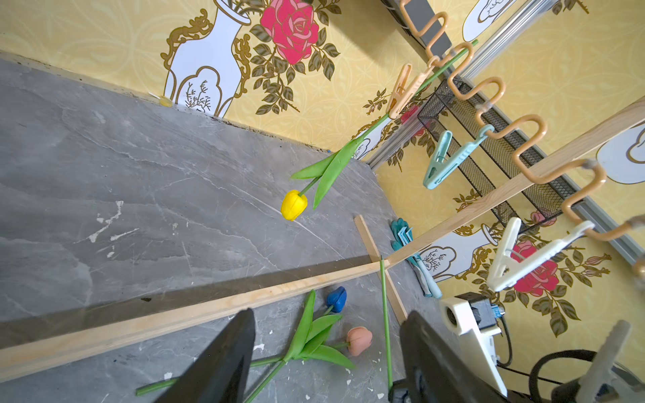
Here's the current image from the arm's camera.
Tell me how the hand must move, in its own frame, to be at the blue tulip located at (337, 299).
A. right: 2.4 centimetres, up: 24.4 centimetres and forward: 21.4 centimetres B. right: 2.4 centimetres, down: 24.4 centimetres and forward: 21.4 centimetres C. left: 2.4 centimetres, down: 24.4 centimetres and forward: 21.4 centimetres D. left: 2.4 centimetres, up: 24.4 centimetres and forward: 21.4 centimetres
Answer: B. right: 2.4 centimetres, down: 24.4 centimetres and forward: 21.4 centimetres
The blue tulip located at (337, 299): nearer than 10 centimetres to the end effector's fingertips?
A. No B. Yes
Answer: A. No
